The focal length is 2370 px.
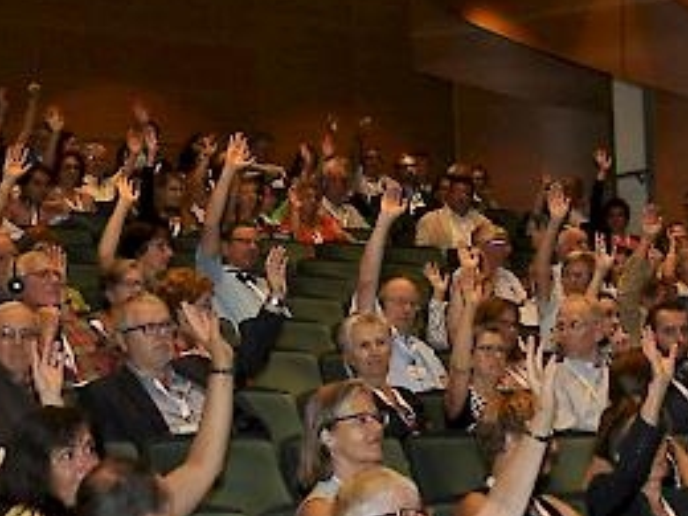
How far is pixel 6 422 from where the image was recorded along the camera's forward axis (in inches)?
244

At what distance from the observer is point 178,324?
7831 mm

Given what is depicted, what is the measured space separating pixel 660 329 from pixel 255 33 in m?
11.9

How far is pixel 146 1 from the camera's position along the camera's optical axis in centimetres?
1876

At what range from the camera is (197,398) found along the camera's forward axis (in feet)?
24.1

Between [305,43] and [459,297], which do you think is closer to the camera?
[459,297]

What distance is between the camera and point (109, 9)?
18550mm

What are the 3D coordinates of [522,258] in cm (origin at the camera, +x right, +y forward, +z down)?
(101, 1346, 0)

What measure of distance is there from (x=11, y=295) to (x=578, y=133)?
37.7 feet

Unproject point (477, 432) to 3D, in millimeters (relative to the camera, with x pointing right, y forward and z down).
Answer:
(363, 6444, 475)

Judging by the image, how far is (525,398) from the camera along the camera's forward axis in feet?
19.8

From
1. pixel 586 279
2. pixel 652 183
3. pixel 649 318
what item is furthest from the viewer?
pixel 652 183

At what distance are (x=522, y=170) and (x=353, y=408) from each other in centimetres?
1415

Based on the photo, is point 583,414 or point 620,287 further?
point 620,287

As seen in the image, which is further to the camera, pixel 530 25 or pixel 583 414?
pixel 530 25

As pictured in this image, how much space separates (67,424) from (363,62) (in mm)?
15373

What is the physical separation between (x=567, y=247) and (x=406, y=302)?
2.50 meters

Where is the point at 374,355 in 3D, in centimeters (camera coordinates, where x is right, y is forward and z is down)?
(9, 725, 30)

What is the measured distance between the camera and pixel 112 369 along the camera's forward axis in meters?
7.68

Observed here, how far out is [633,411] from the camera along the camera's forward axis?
20.6ft

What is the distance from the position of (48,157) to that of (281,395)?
6488 mm

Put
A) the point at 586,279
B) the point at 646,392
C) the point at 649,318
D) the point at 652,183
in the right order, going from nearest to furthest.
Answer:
the point at 646,392 < the point at 649,318 < the point at 586,279 < the point at 652,183

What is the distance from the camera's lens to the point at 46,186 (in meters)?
12.1
